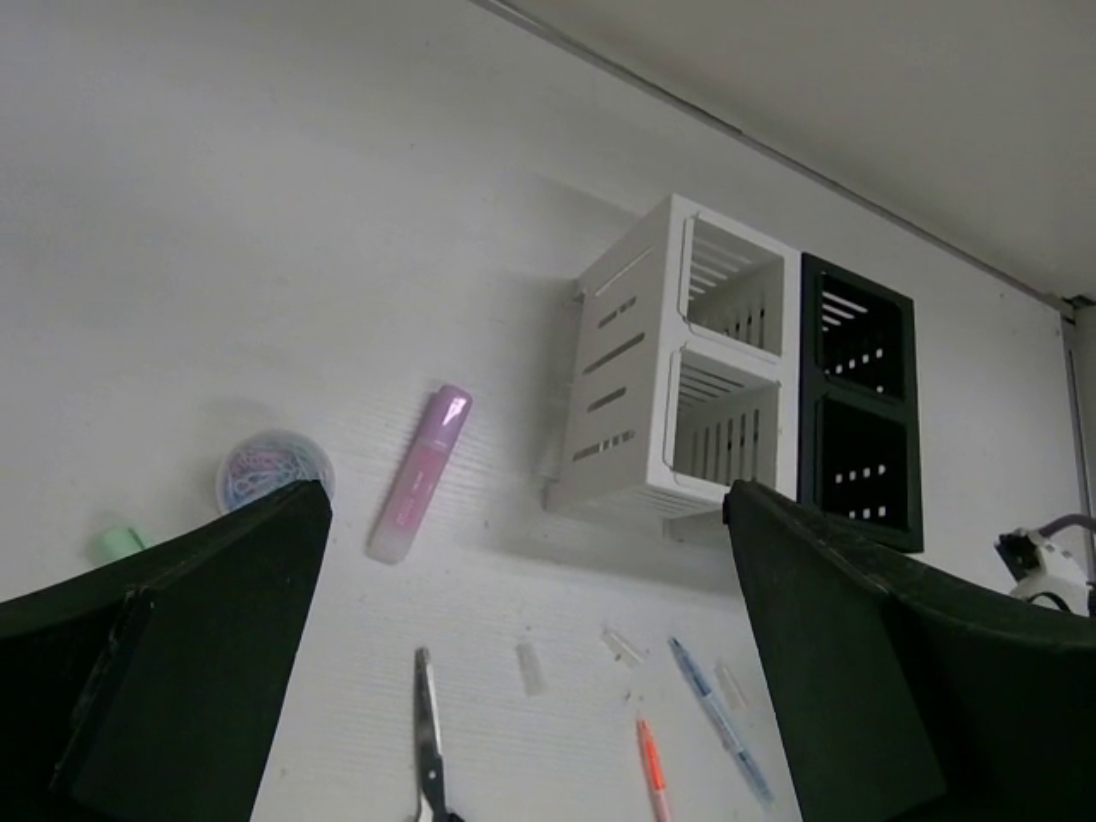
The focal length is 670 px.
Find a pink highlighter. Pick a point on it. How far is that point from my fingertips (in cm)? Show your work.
Where the fingertips would meet: at (526, 493), depth ≈ 14.9 cm
Pink highlighter: at (439, 428), depth ≈ 43.6 cm
Forward = object depth - fingertip depth = 43.6 - 14.9 = 28.7 cm
Right of the fingertips ≈ -6.8 cm
Down from the fingertips ≈ -1.1 cm
Straight-line distance = √(forward² + right² + down²) = √(28.7² + (-6.8)² + (-1.1)²) = 29.5 cm
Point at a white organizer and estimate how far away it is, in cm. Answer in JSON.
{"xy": [702, 291], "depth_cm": 50.1}
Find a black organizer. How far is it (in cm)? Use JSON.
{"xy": [869, 393], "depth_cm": 44.6}
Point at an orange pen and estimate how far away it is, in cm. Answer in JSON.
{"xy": [648, 749], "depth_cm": 45.5}
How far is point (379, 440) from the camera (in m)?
0.433
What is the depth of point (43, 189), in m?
0.387
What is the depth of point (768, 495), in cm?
13.0
